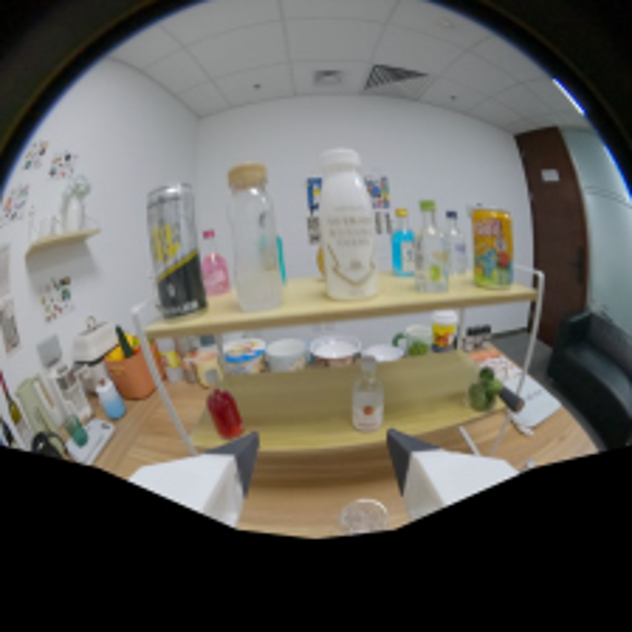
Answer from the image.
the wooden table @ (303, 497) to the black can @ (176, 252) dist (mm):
407
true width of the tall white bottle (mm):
50
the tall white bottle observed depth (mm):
208
